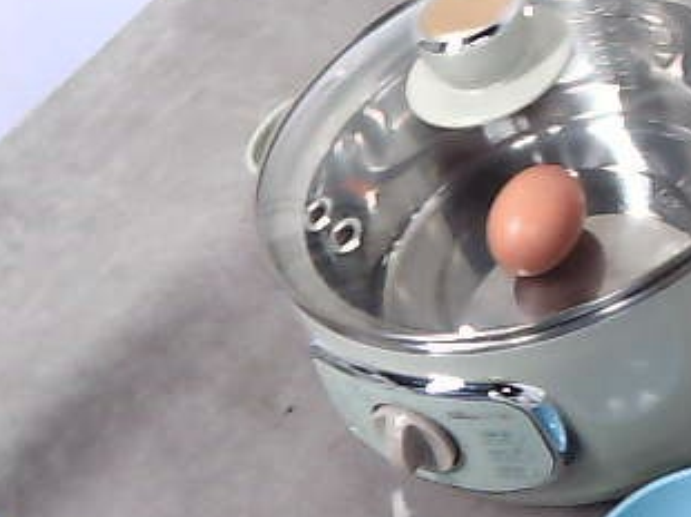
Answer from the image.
If the brown egg near (538, 212) were pushed sideways toward the image's nearest edge, would it go right or left? -> right
Which half, bottom or top, does the brown egg near (538, 212) occupy after the frame is given a three-quarter turn clockwise? -> top
